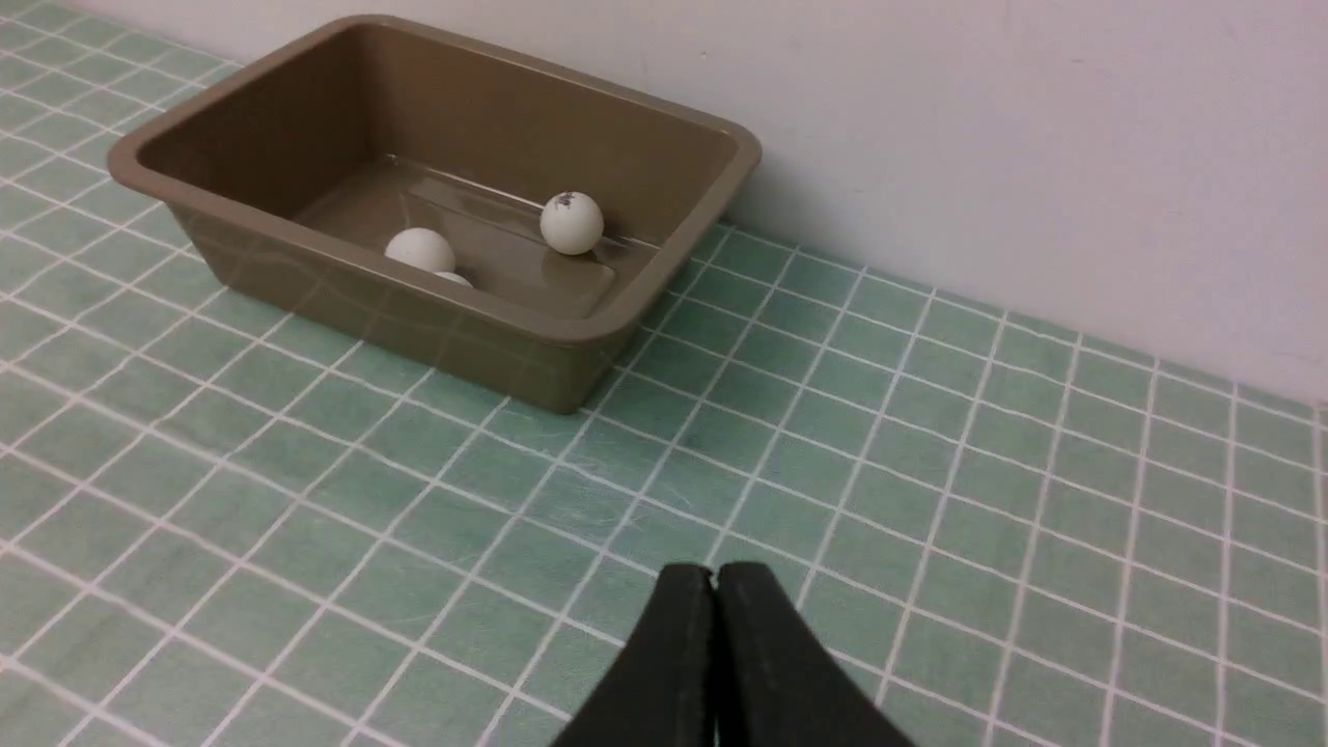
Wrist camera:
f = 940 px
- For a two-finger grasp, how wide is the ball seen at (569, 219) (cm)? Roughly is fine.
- 4 cm
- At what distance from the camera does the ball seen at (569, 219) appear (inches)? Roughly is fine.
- 24 in
